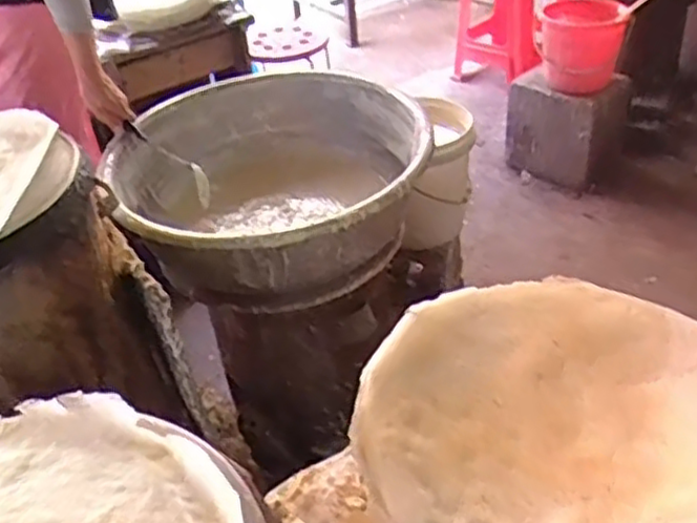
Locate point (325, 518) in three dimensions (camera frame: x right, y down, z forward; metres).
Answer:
(-0.024, 0.277, 0.801)

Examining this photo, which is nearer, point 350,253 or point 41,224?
point 41,224

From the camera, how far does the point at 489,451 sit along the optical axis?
643 mm

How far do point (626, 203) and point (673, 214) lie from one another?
15.9 cm

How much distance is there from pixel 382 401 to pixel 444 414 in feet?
0.191

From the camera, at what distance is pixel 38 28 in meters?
1.387

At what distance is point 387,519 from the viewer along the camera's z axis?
61.0cm

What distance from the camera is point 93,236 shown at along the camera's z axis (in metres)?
1.026

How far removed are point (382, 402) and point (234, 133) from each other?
0.986 m

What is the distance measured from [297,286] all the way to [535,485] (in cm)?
66.4

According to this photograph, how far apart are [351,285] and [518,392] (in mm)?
629

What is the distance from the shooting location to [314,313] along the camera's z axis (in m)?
1.358

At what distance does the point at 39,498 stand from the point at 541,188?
2.013 m

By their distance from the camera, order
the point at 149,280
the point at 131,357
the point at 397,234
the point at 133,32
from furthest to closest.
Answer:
the point at 133,32 > the point at 397,234 > the point at 131,357 > the point at 149,280

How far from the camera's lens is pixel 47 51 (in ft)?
4.601

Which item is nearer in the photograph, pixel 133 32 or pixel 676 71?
pixel 133 32

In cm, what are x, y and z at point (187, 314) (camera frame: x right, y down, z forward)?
(-42.5, 14.0, 195.3)

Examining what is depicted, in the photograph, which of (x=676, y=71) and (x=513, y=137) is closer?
(x=513, y=137)

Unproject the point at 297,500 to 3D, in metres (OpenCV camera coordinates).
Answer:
(-0.057, 0.269, 0.836)

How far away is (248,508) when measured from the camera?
1.853 ft

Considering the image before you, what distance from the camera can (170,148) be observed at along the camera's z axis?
4.635 ft

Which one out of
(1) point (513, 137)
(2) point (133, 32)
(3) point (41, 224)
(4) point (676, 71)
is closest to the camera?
(3) point (41, 224)

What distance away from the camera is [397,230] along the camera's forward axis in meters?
1.357
